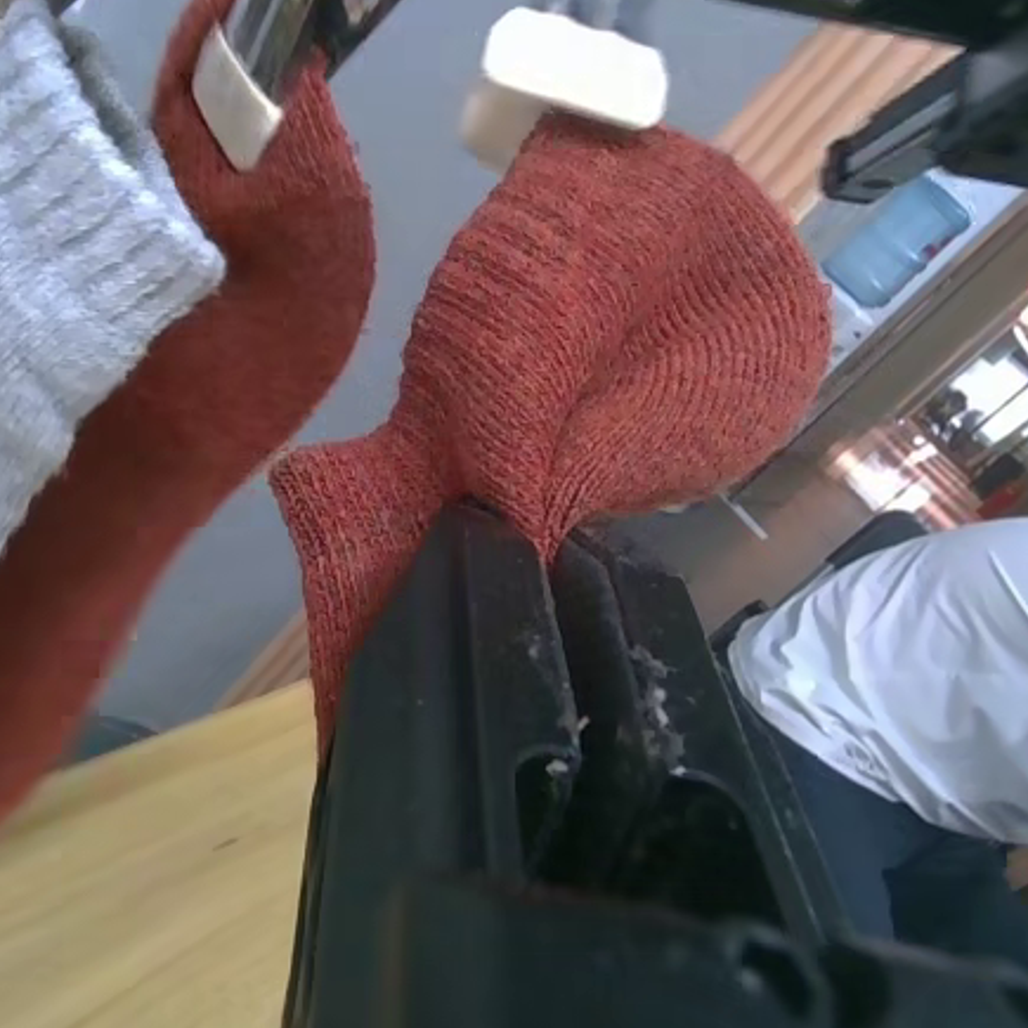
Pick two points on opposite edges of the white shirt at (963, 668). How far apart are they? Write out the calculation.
Real size ≈ 29.8 cm
Edges: (963, 528), (963, 830)
Size in the image = 830 − 528 = 302 px
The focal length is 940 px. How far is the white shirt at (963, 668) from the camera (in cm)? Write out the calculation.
Depth = focal length × real size ÷ size in the image = 940 × 29.8 ÷ 302 = 92.8 cm
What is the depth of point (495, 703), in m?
0.062
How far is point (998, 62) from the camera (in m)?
0.136
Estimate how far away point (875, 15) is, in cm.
14.5
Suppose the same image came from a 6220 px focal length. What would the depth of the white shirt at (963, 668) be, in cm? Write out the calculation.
Depth = focal length × real size ÷ size in the image = 6220 × 29.8 ÷ 302 = 613.8 cm
